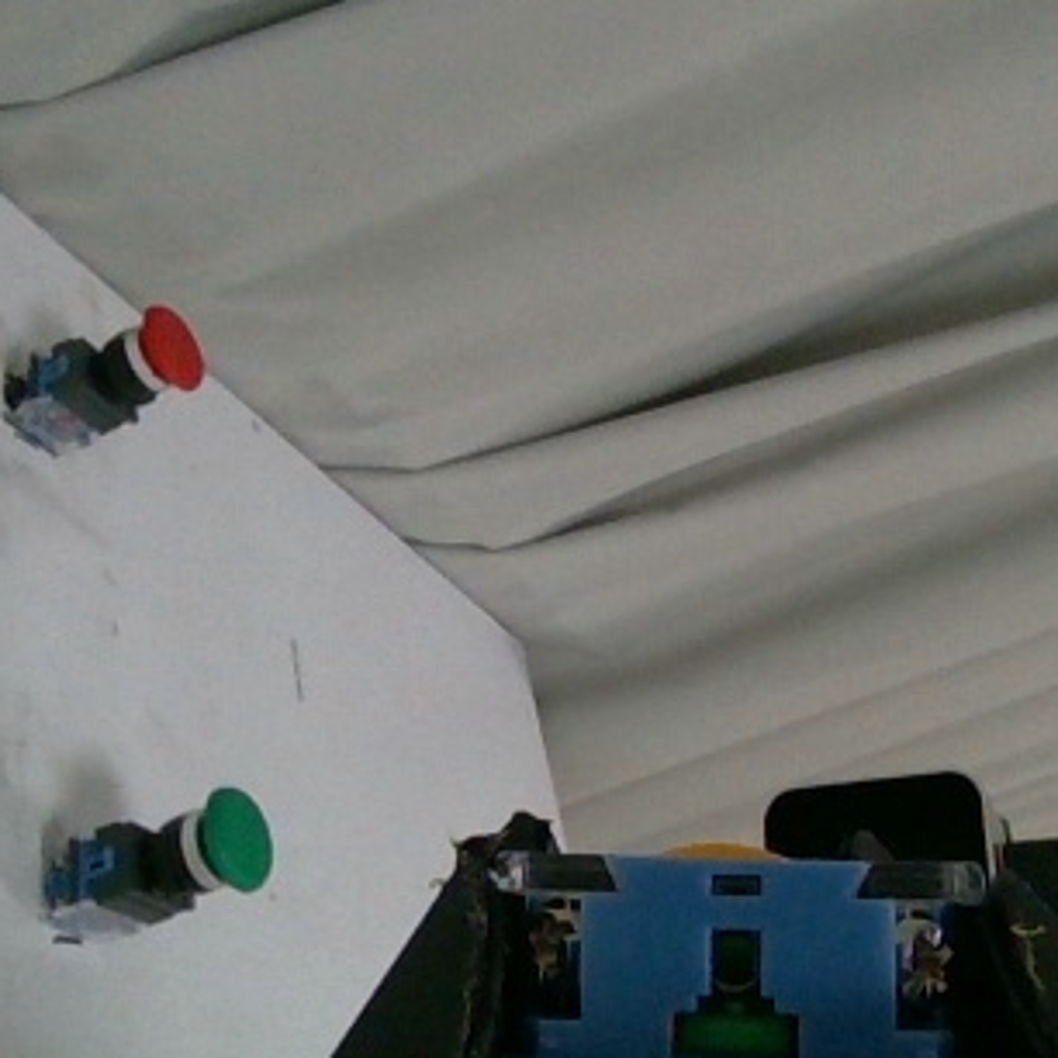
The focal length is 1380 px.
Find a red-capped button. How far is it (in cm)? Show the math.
Location: (167, 340)
Edge pixels: (142, 318), (203, 379)
Size in pixels = √((203 - 142)² + (379 - 318)²) = 86 px
True size ≈ 3.4 cm
Distance = focal length · true size / size in pixels = 1380 · 3.4 / 86 = 54.6 cm
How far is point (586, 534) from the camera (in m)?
0.919
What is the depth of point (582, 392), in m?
0.787
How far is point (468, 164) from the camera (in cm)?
61.6
